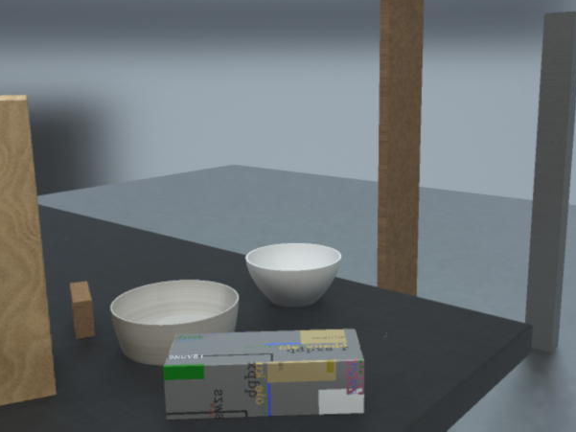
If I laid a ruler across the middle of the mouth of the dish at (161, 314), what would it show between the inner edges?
104mm
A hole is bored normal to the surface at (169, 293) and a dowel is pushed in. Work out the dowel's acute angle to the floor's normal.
82 deg
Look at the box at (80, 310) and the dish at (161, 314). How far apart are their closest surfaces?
22mm
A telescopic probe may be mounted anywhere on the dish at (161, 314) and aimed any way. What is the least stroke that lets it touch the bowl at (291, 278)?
40mm
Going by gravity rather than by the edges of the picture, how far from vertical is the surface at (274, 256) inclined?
18 deg
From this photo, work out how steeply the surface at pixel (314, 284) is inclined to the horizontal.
66 deg
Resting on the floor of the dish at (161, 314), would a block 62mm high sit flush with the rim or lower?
nope
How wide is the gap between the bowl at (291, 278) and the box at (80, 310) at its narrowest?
147mm
